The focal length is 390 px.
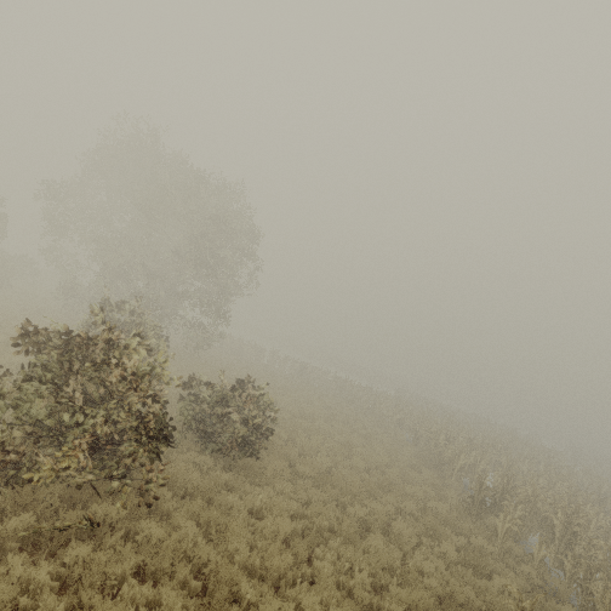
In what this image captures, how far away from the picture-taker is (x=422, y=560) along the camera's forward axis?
9568 millimetres

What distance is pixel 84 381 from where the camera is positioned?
23.7ft

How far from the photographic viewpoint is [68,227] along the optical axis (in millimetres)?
29137

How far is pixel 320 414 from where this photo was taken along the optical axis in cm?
2160

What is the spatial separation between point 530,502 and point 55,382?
15.7 m

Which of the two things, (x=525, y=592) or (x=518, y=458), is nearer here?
(x=525, y=592)

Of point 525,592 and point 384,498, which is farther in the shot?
point 384,498

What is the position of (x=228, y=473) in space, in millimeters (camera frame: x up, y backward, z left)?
(-4456, -10511, 2050)

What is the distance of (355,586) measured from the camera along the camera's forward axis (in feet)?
25.5

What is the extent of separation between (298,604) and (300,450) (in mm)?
8146

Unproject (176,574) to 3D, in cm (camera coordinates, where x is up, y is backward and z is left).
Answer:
(-425, -634, 205)

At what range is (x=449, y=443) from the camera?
20.4 meters

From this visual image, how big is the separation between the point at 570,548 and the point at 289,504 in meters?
9.52

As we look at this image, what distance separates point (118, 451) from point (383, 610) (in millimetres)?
6043

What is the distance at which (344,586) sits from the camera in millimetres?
7841

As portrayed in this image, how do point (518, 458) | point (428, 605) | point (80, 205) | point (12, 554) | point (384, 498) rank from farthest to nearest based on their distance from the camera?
1. point (80, 205)
2. point (518, 458)
3. point (384, 498)
4. point (428, 605)
5. point (12, 554)

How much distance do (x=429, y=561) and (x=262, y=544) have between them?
413cm

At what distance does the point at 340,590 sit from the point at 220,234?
21.2 metres

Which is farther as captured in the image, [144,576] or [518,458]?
[518,458]

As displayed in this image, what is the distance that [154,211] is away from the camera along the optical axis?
24022 mm

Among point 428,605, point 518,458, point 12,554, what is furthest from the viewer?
point 518,458

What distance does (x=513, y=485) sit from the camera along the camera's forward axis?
1635 cm

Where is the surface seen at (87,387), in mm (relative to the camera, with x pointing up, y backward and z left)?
(-1483, -7148, 3963)
